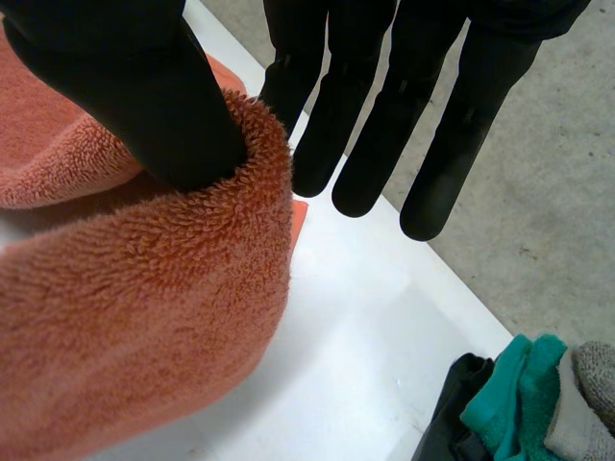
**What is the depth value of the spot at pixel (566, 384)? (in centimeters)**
28.2 cm

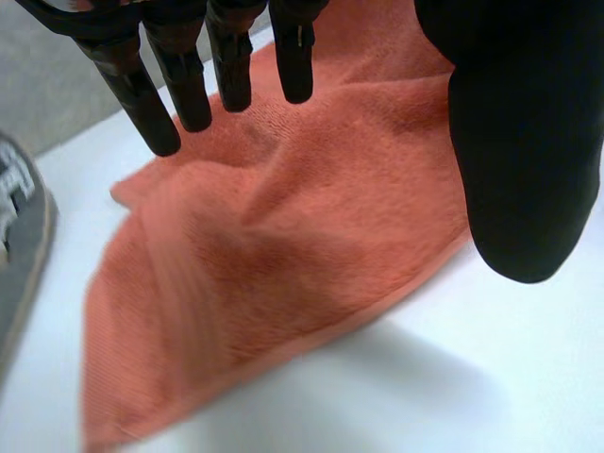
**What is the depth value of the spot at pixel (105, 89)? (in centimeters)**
59.4 cm

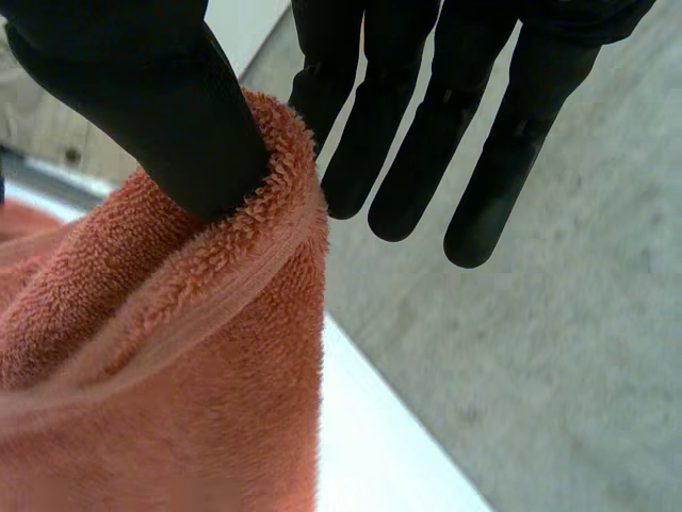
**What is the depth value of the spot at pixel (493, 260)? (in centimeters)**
63.1 cm

